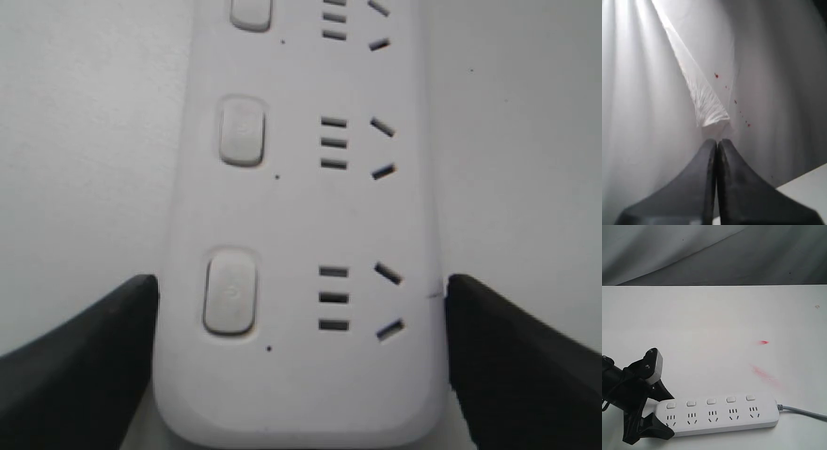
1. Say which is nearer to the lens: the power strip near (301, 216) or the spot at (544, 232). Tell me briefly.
The power strip near (301, 216), by the look of it.
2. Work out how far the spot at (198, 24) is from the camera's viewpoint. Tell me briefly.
The spot at (198, 24) sits about 13.1 centimeters away.
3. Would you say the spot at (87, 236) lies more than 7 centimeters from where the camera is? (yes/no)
Yes.
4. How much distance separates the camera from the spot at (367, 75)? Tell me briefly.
Close to 13.5 centimeters.
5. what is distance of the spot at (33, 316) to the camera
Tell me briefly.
12.0 centimeters.
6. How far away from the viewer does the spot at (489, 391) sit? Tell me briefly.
Maybe 9.7 centimeters.
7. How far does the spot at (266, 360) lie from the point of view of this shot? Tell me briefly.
Around 10.4 centimeters.
